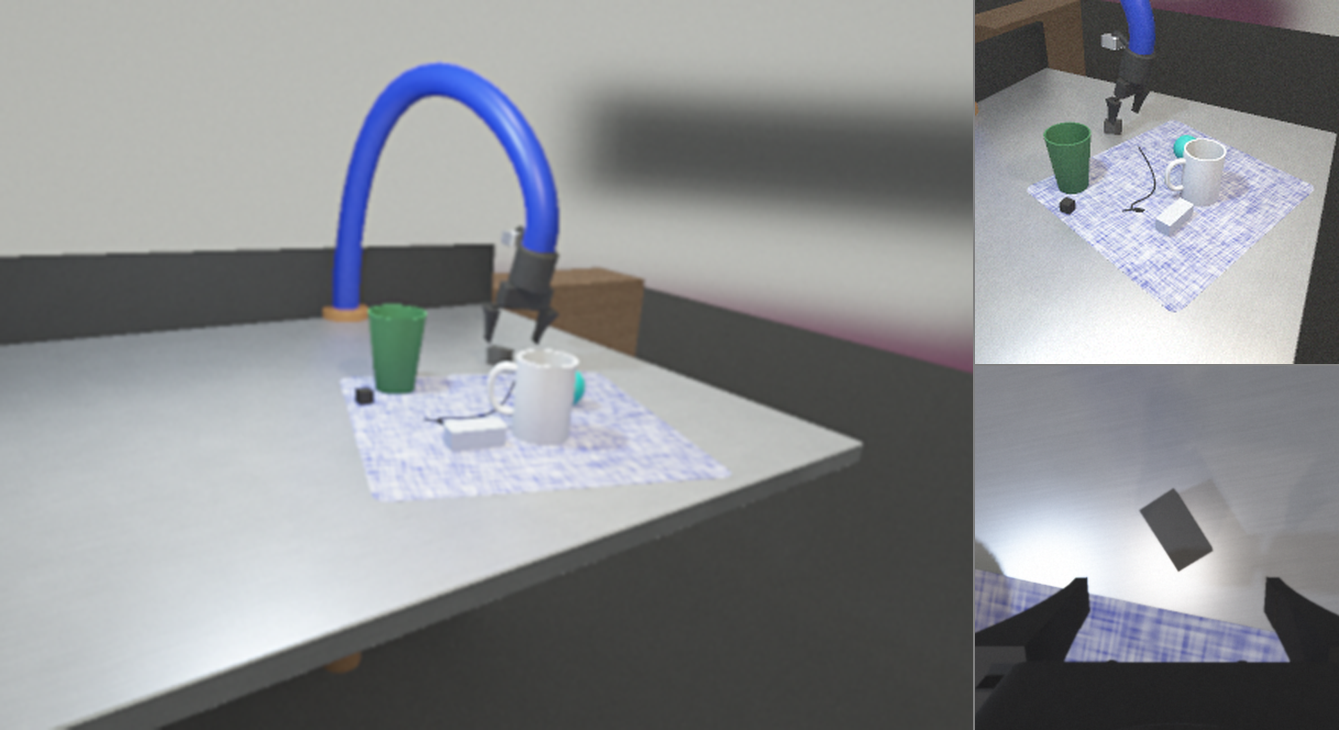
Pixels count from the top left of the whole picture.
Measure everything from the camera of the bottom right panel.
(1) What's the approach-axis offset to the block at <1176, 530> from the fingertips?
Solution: 1.0 inches
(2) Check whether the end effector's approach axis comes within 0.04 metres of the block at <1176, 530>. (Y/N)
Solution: Y
